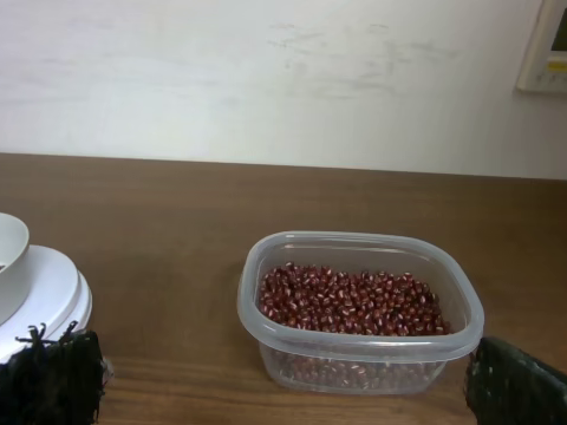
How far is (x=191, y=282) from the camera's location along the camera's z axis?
37.1 cm

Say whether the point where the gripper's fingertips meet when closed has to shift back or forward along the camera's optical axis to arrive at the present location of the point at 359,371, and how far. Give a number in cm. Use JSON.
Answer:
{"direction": "forward", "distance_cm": 14.8}

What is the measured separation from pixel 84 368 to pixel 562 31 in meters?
0.651

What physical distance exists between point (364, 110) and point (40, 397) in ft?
1.844

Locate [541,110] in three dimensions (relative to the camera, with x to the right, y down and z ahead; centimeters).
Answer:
(38.8, -15.4, 56.4)

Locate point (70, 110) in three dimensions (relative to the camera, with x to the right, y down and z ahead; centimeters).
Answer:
(-32.7, -15.7, 59.0)

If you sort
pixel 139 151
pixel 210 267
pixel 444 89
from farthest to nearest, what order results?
1. pixel 139 151
2. pixel 444 89
3. pixel 210 267

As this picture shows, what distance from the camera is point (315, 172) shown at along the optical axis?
60.2 cm

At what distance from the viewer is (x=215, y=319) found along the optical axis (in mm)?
330

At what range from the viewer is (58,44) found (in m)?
0.545

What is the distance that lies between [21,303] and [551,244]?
53.7 cm

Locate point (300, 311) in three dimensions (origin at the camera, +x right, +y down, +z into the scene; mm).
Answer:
(13, 72, 280)

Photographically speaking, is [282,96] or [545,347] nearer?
[545,347]

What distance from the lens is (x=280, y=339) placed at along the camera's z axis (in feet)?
0.739

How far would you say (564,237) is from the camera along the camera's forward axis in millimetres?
463

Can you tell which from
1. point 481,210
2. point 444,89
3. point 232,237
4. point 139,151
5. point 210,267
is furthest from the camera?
point 139,151

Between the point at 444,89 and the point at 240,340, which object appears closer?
the point at 240,340

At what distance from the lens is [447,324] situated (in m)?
0.268

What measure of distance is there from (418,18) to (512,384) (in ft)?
1.788

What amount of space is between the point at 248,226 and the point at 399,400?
0.257 metres

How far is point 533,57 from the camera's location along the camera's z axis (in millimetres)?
519

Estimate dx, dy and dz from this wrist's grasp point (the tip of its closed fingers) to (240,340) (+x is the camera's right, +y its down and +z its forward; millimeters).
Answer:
(-36, 69, 217)

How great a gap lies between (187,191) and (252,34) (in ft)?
0.772

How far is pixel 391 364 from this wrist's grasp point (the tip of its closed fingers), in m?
0.165

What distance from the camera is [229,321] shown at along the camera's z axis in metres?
0.328

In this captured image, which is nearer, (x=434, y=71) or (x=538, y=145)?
(x=434, y=71)

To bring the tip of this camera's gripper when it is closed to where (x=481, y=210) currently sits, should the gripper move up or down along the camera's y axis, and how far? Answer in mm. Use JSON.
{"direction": "up", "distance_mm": 37}
